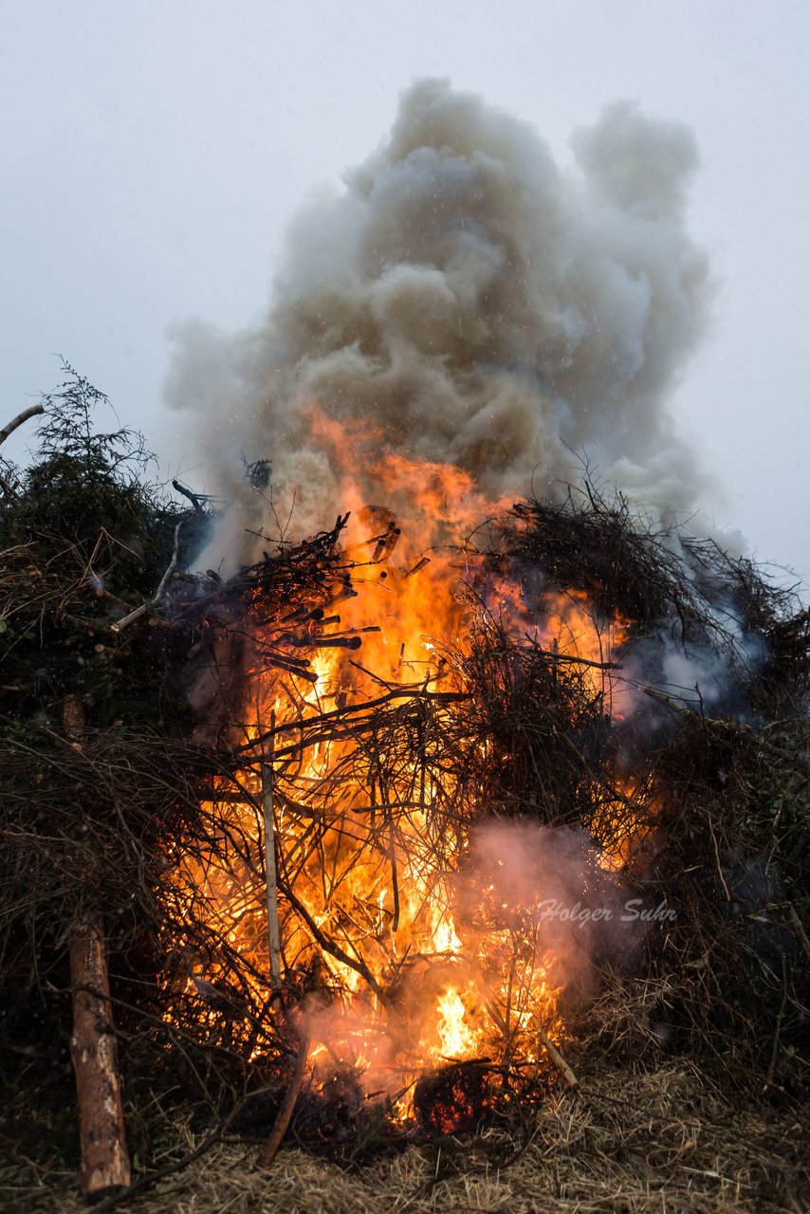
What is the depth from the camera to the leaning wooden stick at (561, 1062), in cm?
413.9
